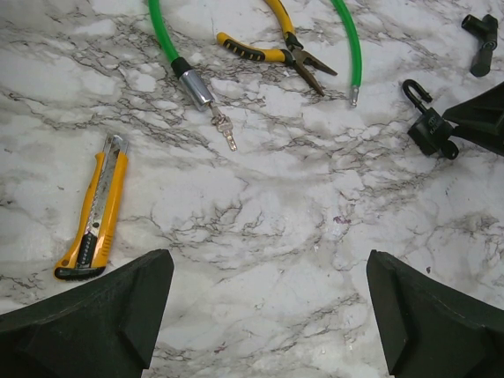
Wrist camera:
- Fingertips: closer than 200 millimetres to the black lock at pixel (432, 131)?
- no
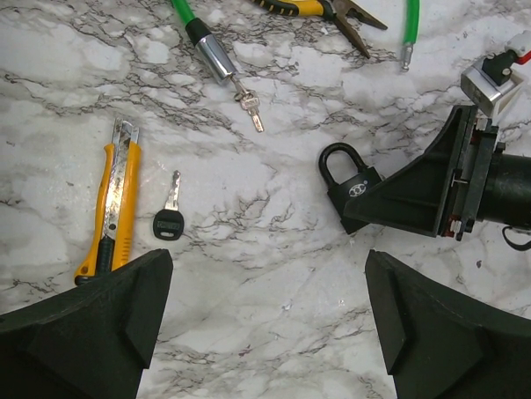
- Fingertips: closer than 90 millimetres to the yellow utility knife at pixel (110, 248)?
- no
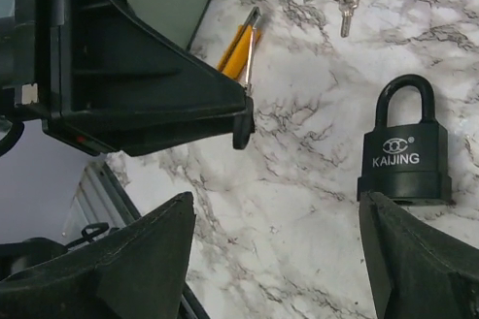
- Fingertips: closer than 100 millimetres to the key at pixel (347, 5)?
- no
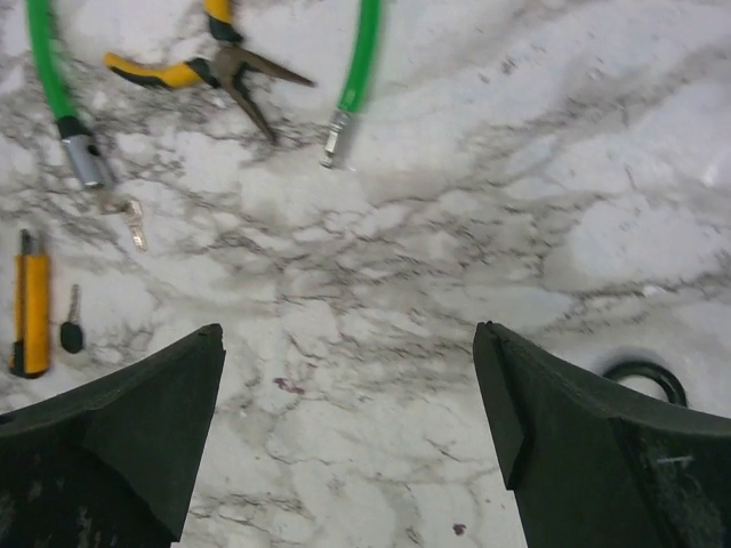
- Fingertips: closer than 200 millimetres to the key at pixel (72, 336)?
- no
